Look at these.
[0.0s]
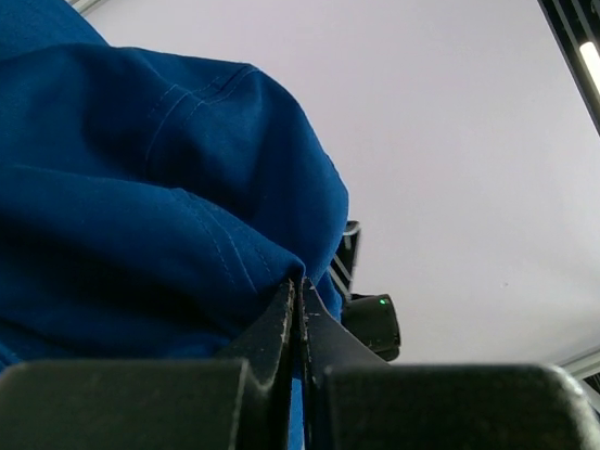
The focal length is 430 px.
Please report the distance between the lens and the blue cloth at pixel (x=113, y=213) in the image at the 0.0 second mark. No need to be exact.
5 in.
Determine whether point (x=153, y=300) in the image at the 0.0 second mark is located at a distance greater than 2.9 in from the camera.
Yes.
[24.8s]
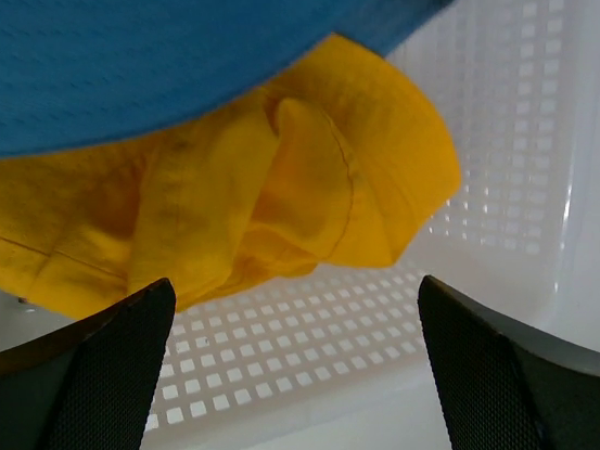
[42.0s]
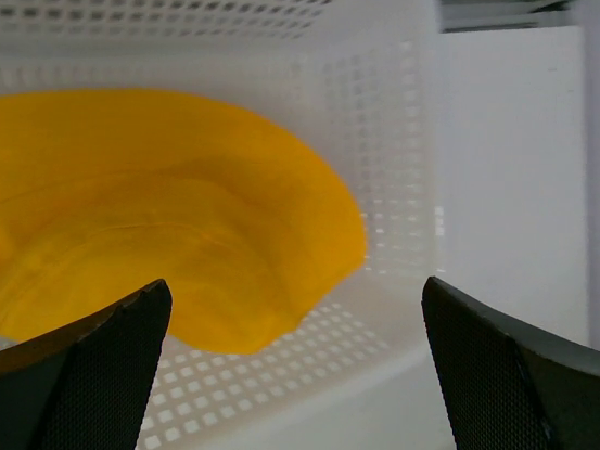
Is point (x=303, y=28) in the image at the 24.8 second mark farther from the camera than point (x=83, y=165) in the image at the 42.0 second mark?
No.
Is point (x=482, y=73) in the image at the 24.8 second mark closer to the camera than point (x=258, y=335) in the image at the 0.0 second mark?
No.
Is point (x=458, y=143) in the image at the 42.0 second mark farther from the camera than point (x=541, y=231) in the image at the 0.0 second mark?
No.
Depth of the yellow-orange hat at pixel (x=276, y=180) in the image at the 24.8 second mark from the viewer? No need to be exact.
8 in.
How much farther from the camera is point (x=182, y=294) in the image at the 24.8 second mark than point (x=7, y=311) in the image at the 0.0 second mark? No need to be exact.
2 in.
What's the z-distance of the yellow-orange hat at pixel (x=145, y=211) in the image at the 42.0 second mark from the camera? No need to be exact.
9 in.
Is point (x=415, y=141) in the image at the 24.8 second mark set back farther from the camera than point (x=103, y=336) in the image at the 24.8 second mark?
Yes.
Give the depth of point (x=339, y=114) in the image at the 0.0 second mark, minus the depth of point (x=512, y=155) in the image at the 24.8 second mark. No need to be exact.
20 in.
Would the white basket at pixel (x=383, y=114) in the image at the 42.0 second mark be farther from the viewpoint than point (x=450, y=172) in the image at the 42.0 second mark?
No.
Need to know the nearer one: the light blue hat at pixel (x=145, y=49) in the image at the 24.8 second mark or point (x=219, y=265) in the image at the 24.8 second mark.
The light blue hat at pixel (x=145, y=49) in the image at the 24.8 second mark.
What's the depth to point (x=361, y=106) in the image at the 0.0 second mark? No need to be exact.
30 in.
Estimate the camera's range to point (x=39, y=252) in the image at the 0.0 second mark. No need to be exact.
6 in.
